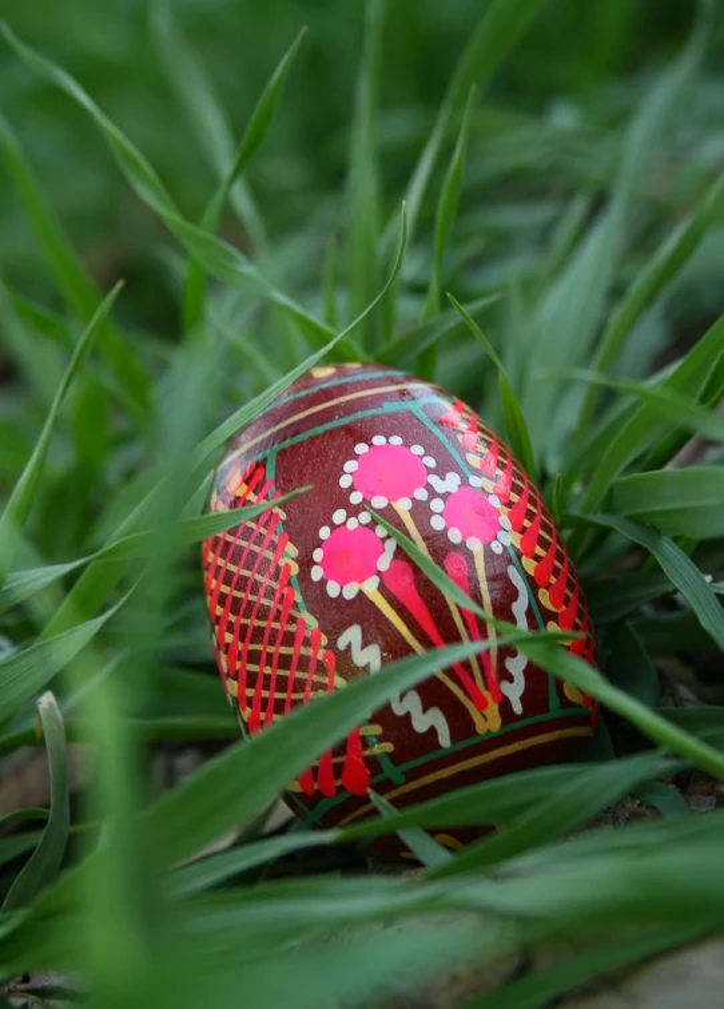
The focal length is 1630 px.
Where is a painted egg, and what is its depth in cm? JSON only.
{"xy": [380, 602], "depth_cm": 18.2}
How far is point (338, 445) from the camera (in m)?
0.191
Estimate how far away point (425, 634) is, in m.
0.181
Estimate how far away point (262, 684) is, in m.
0.188
